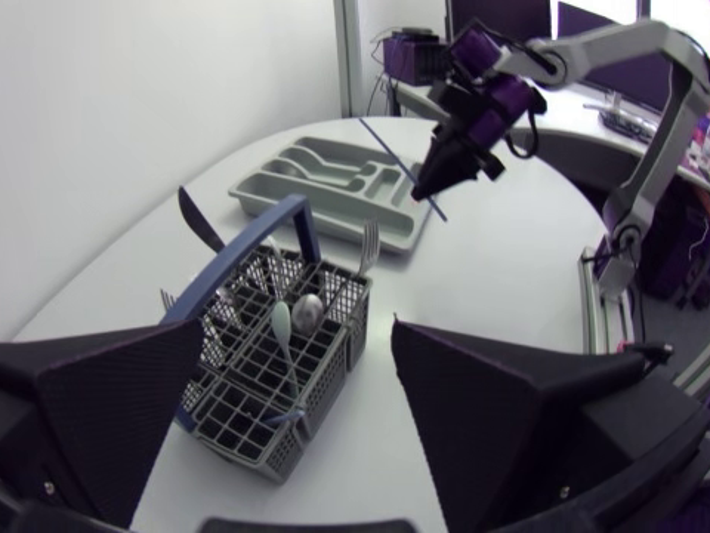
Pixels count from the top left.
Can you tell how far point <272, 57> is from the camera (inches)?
35.2 inches
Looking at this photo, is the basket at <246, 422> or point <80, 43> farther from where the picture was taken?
point <80, 43>
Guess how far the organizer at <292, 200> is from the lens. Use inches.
11.5 inches
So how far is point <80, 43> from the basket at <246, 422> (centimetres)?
68.8 centimetres
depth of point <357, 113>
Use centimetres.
103.3 centimetres
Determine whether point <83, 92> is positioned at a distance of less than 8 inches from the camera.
no
